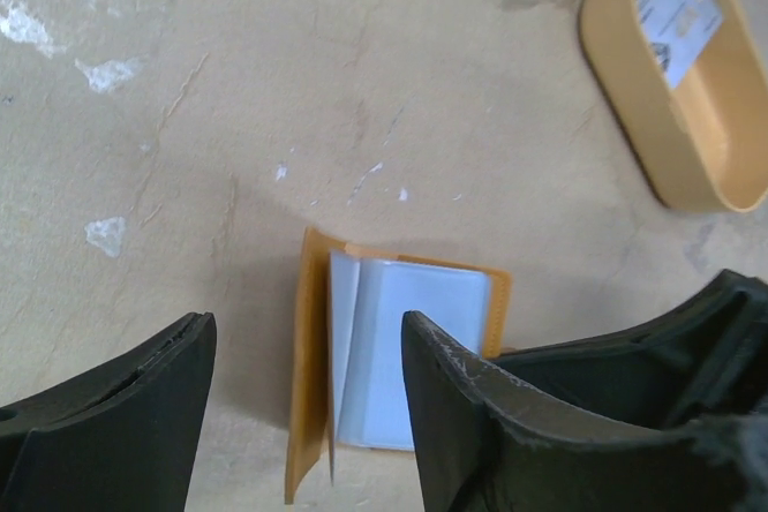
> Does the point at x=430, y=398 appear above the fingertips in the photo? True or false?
False.
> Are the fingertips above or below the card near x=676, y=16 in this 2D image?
The fingertips appear below the card near x=676, y=16 in the 2D image.
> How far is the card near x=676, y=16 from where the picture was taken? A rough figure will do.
13 inches, roughly.
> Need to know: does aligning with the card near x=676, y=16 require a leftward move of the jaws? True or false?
False
